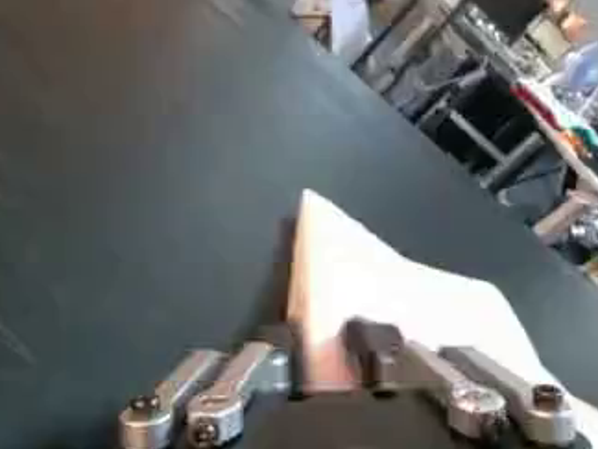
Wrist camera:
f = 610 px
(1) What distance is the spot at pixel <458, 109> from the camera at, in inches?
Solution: 167.6 inches
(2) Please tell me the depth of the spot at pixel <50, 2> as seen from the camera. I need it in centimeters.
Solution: 30.5 centimeters
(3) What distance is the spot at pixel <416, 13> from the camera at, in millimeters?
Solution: 3516 millimeters
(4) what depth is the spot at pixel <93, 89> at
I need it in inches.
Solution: 11.1 inches
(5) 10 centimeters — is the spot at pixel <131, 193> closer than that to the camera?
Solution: no
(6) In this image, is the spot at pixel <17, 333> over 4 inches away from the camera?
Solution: yes
